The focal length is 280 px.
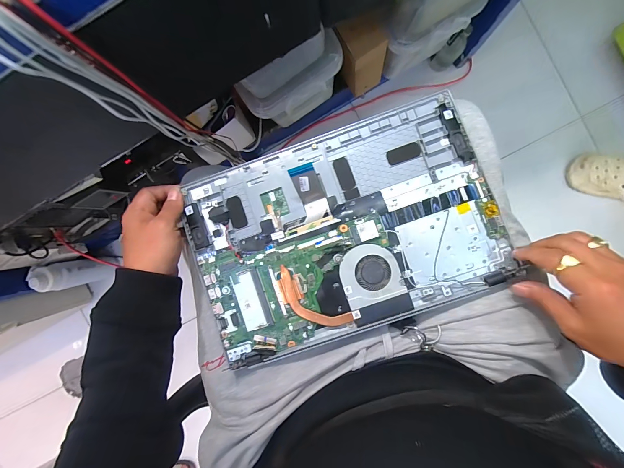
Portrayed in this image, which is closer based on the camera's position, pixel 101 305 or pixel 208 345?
pixel 101 305

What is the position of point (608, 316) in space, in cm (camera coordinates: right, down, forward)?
(25.1, 7.0, 23.9)

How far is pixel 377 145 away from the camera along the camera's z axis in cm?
34.9

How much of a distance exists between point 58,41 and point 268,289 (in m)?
0.294

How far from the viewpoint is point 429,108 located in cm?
34.3

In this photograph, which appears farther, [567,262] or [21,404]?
[21,404]

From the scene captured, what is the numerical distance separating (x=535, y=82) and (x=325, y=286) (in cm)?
111.8

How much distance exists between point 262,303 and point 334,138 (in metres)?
0.224

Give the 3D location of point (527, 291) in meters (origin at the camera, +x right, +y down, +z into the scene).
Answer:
(0.228, 0.061, 0.299)

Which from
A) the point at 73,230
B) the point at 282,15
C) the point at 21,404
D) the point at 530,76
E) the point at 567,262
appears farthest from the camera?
the point at 21,404

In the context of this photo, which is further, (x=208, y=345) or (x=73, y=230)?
(x=73, y=230)

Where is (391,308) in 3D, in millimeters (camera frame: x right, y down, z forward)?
(93, 87, 331)

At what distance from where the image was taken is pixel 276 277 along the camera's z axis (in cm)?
34.4

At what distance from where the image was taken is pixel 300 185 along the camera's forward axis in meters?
0.329

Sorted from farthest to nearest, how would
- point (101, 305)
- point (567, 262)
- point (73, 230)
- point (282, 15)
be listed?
point (73, 230)
point (282, 15)
point (101, 305)
point (567, 262)

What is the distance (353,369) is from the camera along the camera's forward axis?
33.3cm

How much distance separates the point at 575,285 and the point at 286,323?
288 mm

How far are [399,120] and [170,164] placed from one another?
0.692m

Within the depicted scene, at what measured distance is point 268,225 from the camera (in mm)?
353

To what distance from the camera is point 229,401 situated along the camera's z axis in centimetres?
35.6

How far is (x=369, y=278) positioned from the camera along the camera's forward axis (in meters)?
0.336

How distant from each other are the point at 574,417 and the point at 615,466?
0.129 ft

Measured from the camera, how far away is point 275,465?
0.951ft
